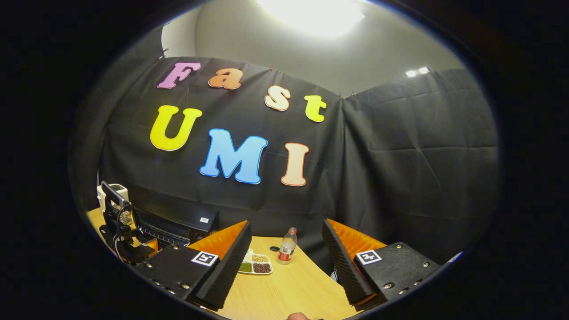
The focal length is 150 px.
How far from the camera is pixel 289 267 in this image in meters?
0.423

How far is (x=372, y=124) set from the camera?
83.3 centimetres

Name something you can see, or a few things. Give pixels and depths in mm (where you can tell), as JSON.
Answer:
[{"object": "oven", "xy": [177, 227]}, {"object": "plate", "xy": [253, 267], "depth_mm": 378}]

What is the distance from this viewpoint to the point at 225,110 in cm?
73.5

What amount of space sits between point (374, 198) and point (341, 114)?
2.505 feet

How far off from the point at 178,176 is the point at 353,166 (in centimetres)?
105.5

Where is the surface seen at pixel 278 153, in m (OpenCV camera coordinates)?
(-0.045, -0.063, 0.815)

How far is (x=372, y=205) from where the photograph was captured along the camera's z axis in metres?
0.724

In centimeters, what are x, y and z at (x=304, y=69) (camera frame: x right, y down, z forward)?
(16.9, -95.7, 102.1)

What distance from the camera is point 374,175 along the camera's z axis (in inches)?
29.79

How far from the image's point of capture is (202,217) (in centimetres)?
42.4

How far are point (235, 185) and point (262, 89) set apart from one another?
2.345 ft

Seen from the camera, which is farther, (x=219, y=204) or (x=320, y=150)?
(x=320, y=150)

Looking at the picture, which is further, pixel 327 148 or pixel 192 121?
pixel 327 148

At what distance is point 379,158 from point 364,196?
0.291m

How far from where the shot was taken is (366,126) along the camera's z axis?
86.6 centimetres

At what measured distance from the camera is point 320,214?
85.8 centimetres
